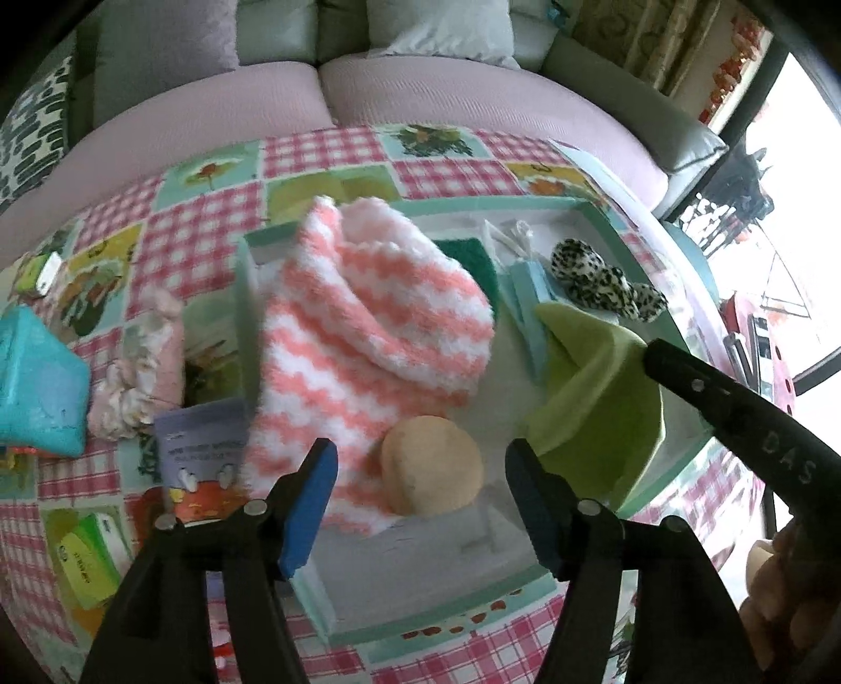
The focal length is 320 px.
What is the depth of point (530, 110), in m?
0.43
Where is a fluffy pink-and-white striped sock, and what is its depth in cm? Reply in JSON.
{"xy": [367, 327], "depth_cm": 13.6}
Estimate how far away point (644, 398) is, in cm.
14.0
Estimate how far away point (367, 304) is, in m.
0.14
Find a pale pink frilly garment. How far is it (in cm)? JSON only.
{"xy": [141, 368], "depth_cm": 12.9}
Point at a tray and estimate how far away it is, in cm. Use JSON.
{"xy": [246, 294], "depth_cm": 16.8}
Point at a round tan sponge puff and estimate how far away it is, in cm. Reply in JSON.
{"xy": [431, 465], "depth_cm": 14.1}
